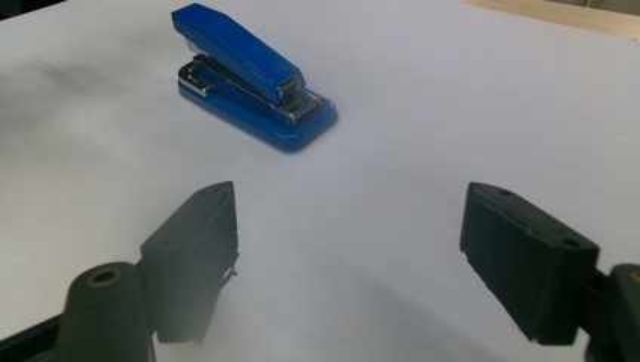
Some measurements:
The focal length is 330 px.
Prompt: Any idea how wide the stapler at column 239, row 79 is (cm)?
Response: around 5.9 centimeters

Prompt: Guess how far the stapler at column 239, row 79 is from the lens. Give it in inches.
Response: around 8.8 inches

